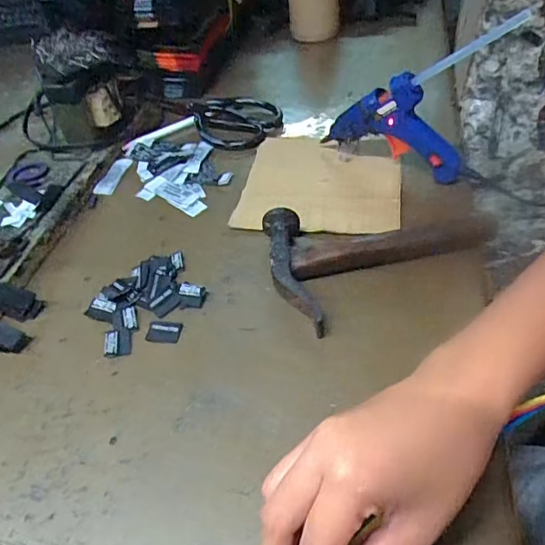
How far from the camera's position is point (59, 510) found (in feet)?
0.94

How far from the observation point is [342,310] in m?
0.38

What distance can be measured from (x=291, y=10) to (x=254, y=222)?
56.1cm

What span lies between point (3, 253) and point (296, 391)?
0.938 feet

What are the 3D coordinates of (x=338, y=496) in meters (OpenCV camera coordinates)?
(0.028, 0.096, 0.206)

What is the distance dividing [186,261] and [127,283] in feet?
0.18

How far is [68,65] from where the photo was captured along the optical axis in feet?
1.64

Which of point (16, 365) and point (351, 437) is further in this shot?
point (16, 365)

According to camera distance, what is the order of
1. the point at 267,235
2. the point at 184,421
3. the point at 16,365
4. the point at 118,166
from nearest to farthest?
the point at 184,421 → the point at 16,365 → the point at 267,235 → the point at 118,166

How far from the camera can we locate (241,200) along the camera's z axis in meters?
0.48

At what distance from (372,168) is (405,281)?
6.74 inches

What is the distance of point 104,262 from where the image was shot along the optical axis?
449 mm

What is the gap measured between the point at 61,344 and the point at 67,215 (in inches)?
6.41

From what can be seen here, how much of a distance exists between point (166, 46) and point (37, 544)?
22.94 inches

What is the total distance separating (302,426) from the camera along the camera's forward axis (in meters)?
0.31

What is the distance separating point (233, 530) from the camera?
268 millimetres

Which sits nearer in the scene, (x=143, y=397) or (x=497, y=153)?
(x=143, y=397)

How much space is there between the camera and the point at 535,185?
0.53 m

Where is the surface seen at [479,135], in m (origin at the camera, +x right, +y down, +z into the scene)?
(0.246, -0.162, 0.573)

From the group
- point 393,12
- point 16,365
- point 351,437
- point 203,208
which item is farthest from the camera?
point 393,12

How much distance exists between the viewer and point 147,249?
1.495 feet

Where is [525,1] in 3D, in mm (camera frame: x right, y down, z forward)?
(220, -236, 419)

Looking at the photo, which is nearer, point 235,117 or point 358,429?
point 358,429
